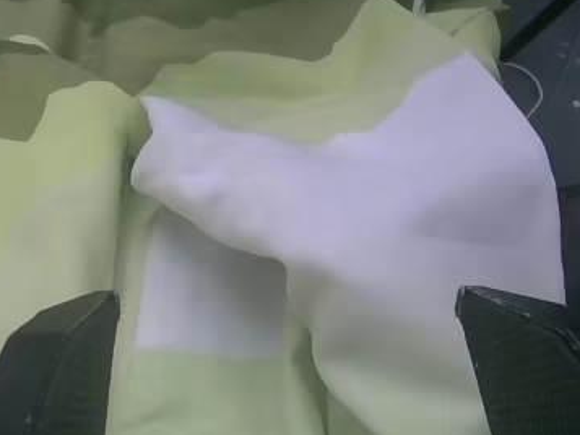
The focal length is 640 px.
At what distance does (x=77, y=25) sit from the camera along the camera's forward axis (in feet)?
1.021

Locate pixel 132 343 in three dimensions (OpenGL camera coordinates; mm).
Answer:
(-54, -43, -215)

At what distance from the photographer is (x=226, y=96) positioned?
0.911ft

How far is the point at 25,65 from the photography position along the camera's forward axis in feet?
0.895

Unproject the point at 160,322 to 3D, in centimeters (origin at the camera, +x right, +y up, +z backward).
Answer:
(-4.5, -3.7, -22.0)

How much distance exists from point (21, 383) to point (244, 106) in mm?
216

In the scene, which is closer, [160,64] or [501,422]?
[501,422]

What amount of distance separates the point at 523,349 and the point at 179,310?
0.508ft

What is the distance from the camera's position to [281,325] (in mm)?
222

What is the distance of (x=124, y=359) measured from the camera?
0.696 ft

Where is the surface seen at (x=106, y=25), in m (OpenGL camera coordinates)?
(-0.089, 0.094, -0.311)

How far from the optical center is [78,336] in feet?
0.255

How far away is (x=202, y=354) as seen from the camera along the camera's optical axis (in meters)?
0.216

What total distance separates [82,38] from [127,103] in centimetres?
7.4

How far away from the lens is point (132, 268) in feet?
0.744

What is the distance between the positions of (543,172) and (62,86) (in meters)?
0.191

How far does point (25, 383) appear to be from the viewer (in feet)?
0.216
